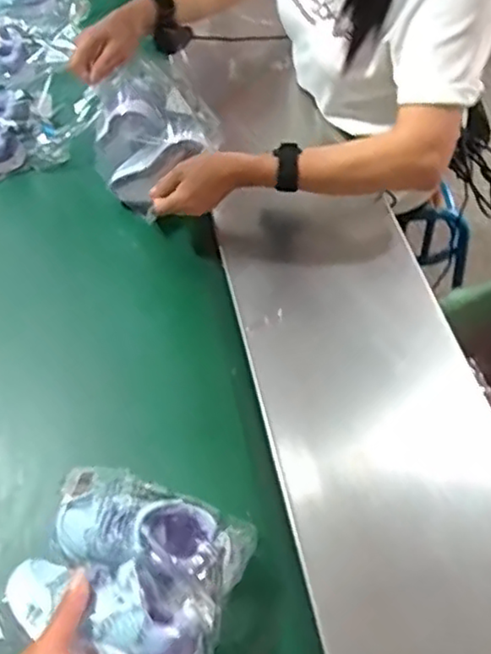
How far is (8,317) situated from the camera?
0.89 metres

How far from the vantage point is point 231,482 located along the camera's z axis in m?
0.75

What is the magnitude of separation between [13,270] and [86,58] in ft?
1.03

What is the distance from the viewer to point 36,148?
3.323 ft

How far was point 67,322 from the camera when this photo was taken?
2.895ft

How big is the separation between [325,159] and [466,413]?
0.34 m

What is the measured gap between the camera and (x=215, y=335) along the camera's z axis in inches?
33.12

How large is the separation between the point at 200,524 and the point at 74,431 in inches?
8.79

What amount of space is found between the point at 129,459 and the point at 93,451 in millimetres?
44

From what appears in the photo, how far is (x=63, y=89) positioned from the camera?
100.7cm

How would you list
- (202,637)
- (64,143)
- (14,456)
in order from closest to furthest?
1. (202,637)
2. (14,456)
3. (64,143)

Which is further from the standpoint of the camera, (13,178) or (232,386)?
(13,178)

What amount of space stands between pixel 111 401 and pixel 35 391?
9.9 cm

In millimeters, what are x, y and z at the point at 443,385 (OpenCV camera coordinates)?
(223, 64, 773)

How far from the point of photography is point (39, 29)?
1.13 metres

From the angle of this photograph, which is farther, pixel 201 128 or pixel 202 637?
pixel 201 128

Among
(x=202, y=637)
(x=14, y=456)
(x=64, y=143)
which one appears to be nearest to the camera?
(x=202, y=637)

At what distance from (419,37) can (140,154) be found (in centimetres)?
39.0

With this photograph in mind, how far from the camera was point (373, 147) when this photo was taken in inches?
31.34

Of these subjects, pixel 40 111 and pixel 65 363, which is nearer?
pixel 65 363

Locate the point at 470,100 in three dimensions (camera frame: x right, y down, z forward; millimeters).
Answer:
(272, -275, 792)

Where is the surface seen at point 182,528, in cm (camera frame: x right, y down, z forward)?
(-5.9, 18.3, 62.7)

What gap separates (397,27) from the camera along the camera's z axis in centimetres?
79.9
